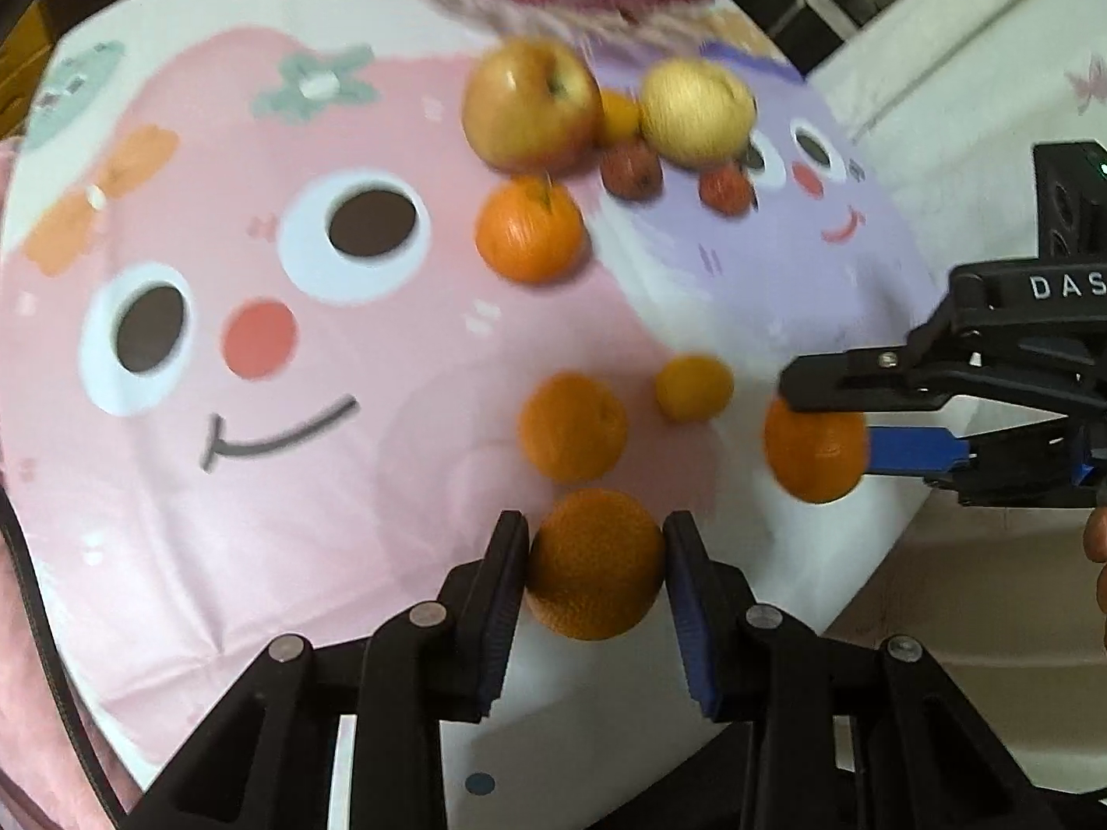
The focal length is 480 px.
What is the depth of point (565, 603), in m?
0.102
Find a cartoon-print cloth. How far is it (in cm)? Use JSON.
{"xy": [268, 371], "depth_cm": 15.3}
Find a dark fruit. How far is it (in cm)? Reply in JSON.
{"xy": [631, 170], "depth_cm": 21.1}
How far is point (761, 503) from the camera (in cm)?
22.4
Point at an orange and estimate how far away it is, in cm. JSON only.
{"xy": [597, 557], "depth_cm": 10.2}
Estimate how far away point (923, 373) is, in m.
0.102
